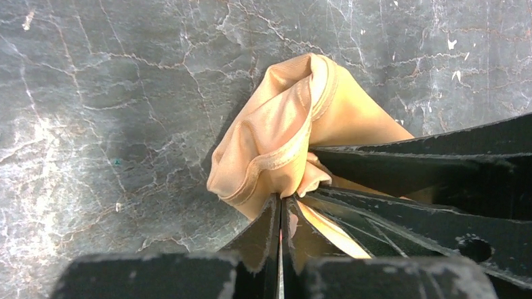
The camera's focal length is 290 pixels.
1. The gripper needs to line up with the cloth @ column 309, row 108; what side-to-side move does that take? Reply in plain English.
The side-to-side move that centers the gripper on the cloth is 13 mm to the right.
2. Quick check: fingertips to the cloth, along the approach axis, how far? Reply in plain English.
Looking down the gripper's axis, the fingertips are behind the cloth by 20 mm.
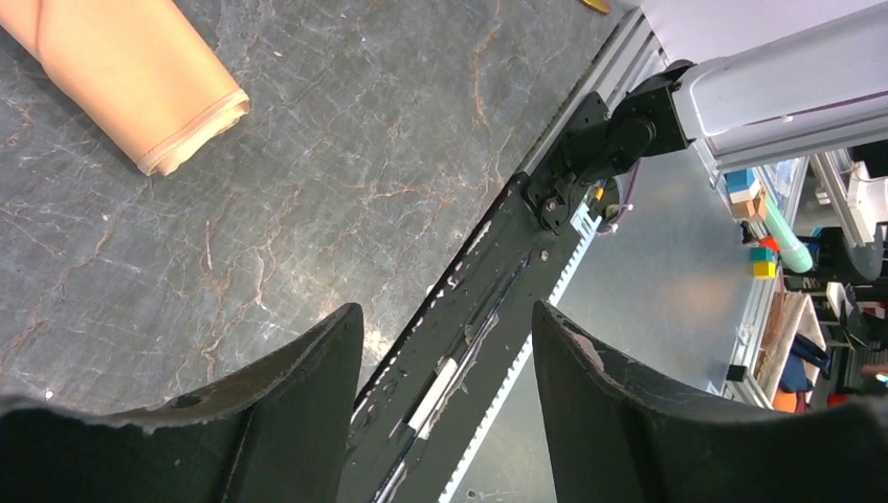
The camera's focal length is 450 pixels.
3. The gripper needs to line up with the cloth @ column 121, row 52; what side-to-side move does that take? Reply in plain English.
The side-to-side move that centers the gripper on the cloth @ column 121, row 52 is 192 mm to the left.
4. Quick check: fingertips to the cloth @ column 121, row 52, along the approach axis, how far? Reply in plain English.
Looking down the gripper's axis, the fingertips are behind the cloth @ column 121, row 52 by 181 mm.
